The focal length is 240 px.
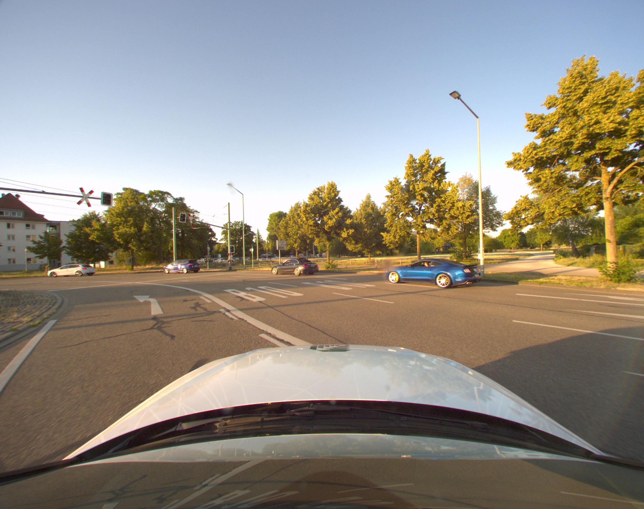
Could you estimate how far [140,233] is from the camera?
32547 millimetres

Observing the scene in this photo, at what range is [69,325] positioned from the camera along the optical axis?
547 centimetres

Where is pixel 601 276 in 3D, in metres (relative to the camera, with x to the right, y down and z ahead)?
(12.71, 1.08, 11.13)

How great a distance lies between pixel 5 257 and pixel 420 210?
88.4m

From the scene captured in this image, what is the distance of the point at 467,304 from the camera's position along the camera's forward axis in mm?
7194

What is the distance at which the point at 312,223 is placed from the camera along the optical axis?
23.7 metres

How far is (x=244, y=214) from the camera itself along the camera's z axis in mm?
30711

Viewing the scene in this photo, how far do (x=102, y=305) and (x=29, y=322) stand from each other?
2.23m

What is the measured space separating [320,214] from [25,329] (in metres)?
22.1

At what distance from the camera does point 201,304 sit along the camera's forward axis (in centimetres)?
778

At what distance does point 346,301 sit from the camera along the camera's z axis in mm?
7917

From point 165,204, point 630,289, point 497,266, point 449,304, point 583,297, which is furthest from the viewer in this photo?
point 165,204

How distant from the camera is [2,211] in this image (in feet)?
180

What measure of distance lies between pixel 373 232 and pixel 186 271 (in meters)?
22.2

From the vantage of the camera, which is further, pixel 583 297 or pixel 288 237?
pixel 288 237

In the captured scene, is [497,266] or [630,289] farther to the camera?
[497,266]

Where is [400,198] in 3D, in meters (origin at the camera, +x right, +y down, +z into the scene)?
(5.23, -3.79, 17.00)

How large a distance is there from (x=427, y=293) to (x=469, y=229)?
16.4 metres

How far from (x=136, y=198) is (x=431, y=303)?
4104cm

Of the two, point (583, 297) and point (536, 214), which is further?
point (536, 214)

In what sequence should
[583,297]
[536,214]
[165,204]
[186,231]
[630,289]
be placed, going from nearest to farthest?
[583,297], [630,289], [536,214], [165,204], [186,231]

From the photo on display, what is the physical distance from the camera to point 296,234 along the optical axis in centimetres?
3693

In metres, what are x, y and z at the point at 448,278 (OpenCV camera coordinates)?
(5.47, 1.12, 10.78)
